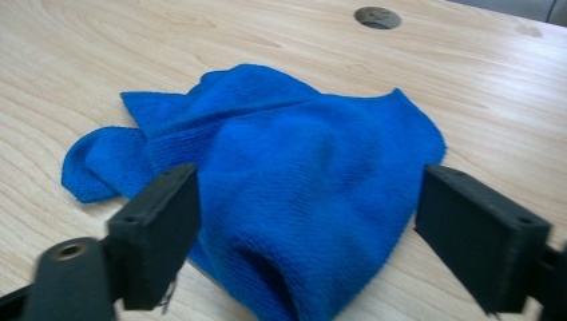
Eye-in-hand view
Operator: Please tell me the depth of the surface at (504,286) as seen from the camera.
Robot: 6.5 cm.
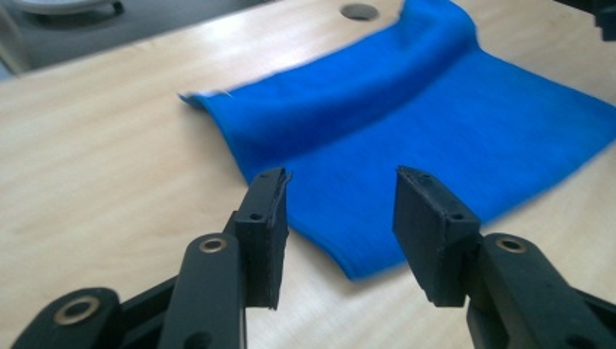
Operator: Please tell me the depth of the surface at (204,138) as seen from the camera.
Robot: 25.1 cm.
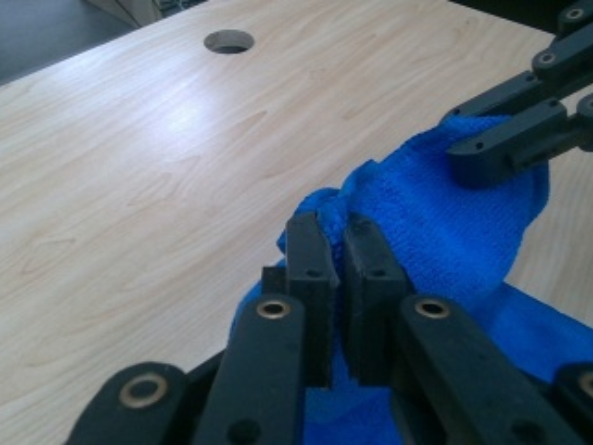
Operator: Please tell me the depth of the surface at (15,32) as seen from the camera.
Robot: 150.3 cm.
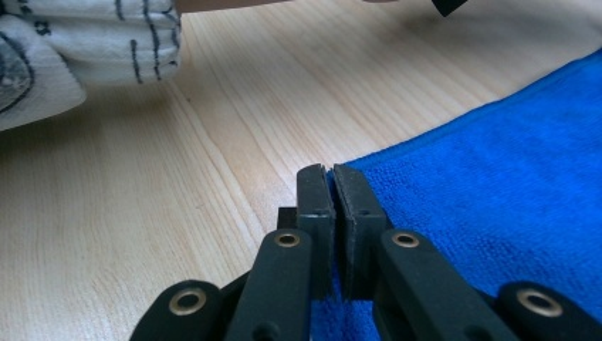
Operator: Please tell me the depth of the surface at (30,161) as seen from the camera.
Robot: 14.9 cm.
